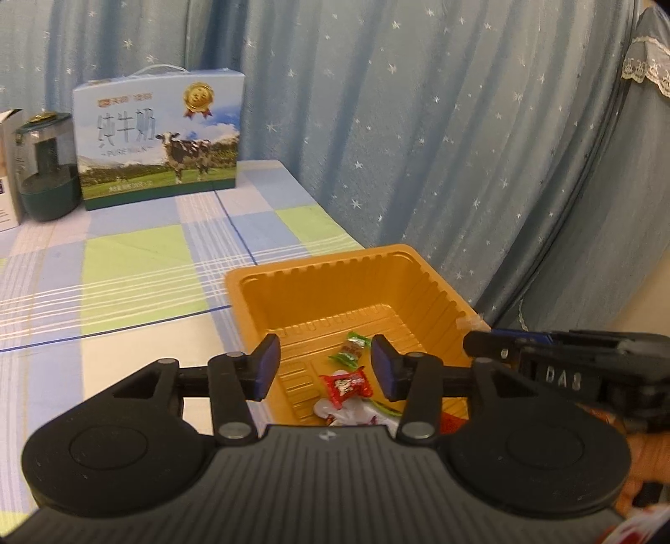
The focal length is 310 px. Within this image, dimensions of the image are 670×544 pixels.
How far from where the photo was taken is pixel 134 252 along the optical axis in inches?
13.74

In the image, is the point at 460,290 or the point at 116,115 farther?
the point at 460,290

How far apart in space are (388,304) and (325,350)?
105 mm

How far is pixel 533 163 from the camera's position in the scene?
770 millimetres

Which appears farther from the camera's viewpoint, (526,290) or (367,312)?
(526,290)

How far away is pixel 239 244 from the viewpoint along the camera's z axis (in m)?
0.404

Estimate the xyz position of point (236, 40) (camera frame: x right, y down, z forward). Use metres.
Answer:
(-0.192, -0.478, 0.522)

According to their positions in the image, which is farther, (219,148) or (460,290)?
(460,290)

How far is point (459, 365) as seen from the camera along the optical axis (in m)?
0.285

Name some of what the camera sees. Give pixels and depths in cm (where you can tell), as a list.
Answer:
- dark green jar-like appliance (46, 167)
- orange plastic tray (318, 268): 30.3 cm
- white wrapper (356, 412): 22.7 cm
- checked tablecloth (125, 272): 32.0 cm
- green-wrapped candy (351, 348): 29.0 cm
- red-wrapped candy (347, 384): 24.4 cm

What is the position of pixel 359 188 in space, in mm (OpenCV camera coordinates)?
(85, -202, 807)

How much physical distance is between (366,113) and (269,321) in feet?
1.920

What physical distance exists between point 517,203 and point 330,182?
596mm

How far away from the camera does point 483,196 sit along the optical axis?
88.8 centimetres

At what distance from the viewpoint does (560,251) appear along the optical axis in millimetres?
905

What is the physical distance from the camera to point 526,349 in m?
0.132

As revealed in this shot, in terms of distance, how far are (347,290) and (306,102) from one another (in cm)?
50.7

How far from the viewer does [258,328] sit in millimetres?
287
